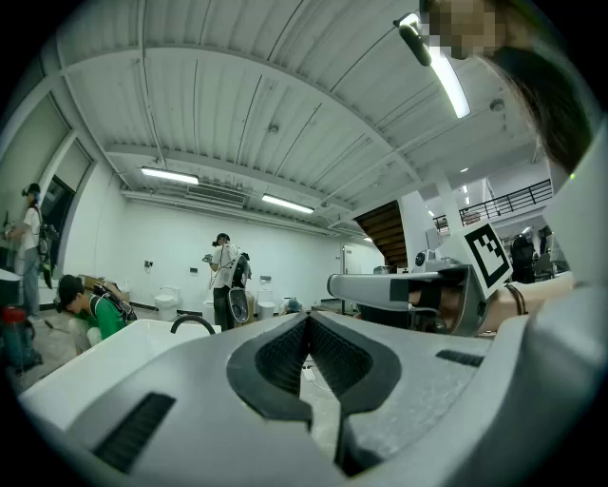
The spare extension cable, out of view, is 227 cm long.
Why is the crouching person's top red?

The crouching person's top is actually green.

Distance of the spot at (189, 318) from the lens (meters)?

0.47 m or so.

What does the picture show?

A fisheye view past a gripper shows a white room with toilets along the wall, several people, and another device with a black-and-white marker.

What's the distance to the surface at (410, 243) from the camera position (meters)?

Close to 2.59 m.

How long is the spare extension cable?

227 cm

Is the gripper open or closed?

Slightly open

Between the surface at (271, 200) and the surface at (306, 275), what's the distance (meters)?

Looks like 2.61 m.

